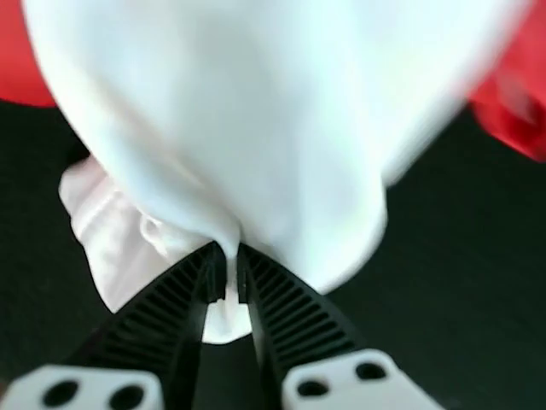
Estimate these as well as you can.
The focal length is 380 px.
Which would the camera see as farther away: point (356, 309) or point (211, 207)?
Answer:
Seen from the camera, of point (356, 309) and point (211, 207) the further one is point (356, 309).
How far off is point (229, 258) from whoever took this picture?
Answer:
The range from the camera to point (229, 258) is 5.7 in.
How far are point (356, 309) and point (84, 94) from each other?
Answer:
distance from point (356, 309) to point (84, 94) is roughly 5.6 in
whether point (429, 246) is farther from the viewer than point (84, 94)
Return a boolean.
Answer:
True
Measure how far point (429, 246) and point (211, 207) are from each other.
Answer:
The estimated distance from point (211, 207) to point (429, 246) is 3.7 in.
Say the depth of point (417, 353).
Answer:
Seen from the camera, point (417, 353) lies at a depth of 7.1 in.
